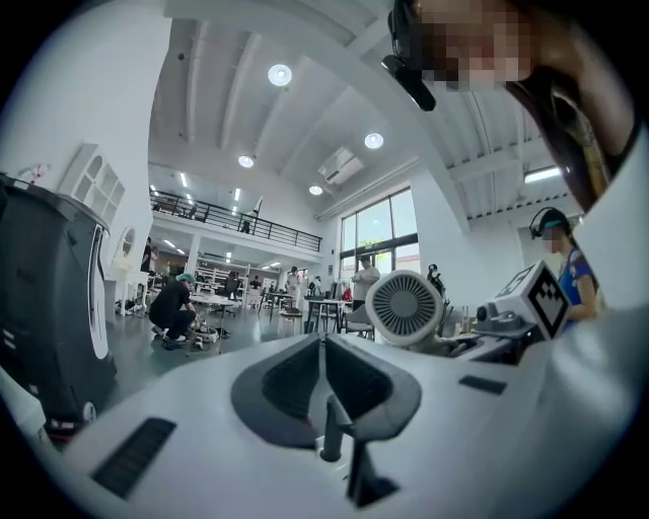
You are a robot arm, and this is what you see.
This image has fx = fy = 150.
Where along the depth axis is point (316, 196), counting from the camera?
6.842 m
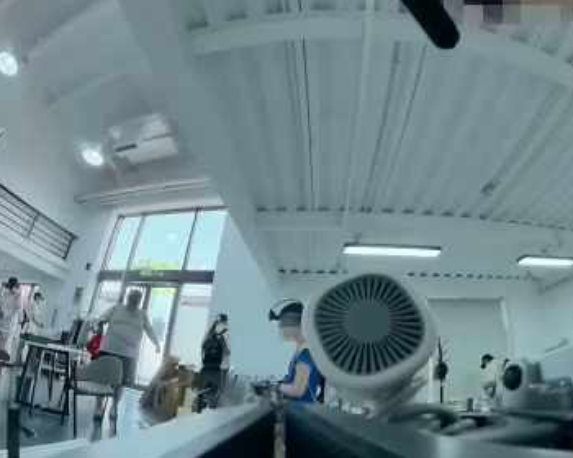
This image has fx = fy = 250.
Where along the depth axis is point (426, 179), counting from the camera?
2.215 m
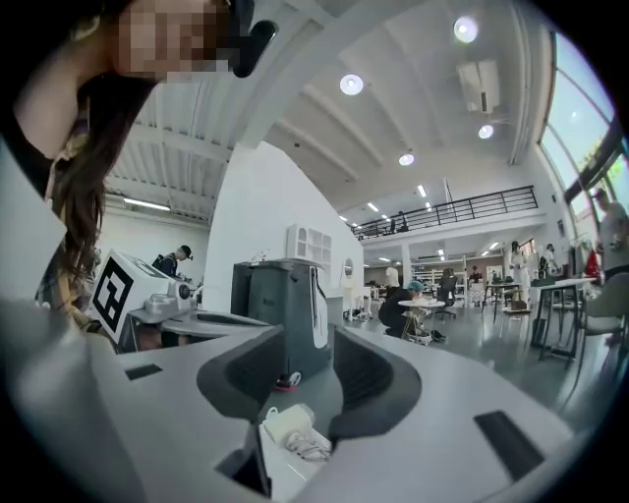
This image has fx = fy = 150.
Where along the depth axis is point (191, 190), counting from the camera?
2.421 m
